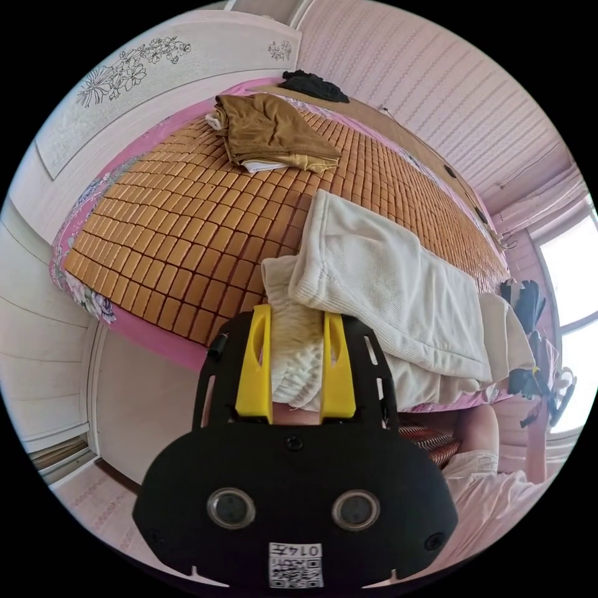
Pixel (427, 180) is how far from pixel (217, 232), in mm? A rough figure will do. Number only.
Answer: 885
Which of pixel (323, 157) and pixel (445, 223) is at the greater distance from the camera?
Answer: pixel (445, 223)
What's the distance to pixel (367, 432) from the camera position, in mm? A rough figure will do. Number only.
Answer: 47
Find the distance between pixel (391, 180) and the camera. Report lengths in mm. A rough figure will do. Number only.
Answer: 402
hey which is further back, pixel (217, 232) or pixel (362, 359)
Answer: pixel (217, 232)
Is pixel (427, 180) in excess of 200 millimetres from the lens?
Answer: Yes
